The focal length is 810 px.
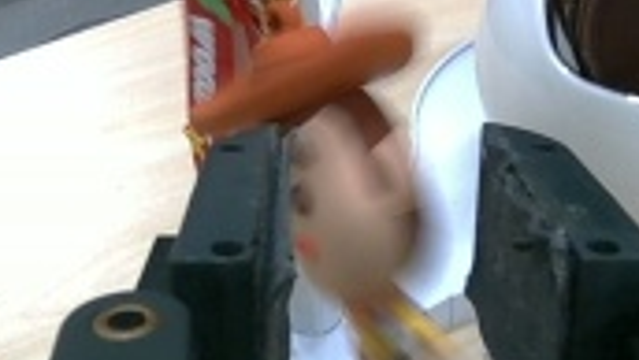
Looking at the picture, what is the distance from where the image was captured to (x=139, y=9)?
1.61 m

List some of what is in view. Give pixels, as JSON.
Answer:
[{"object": "keychain", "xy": [351, 165]}]

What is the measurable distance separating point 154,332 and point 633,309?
1.71 inches

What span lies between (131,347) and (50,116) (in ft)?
1.05

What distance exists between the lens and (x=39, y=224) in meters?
0.31

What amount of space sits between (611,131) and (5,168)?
244mm

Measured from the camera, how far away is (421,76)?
37.5 centimetres

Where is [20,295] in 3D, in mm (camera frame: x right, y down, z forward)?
(-106, 40, 287)

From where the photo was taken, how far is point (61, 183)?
0.33 m

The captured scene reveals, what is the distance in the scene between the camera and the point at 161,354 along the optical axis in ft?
0.21

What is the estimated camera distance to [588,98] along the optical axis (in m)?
0.21

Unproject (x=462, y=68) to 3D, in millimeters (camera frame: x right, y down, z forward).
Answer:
(63, -50, 355)

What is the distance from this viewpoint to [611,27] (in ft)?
0.67

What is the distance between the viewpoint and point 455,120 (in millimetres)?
327
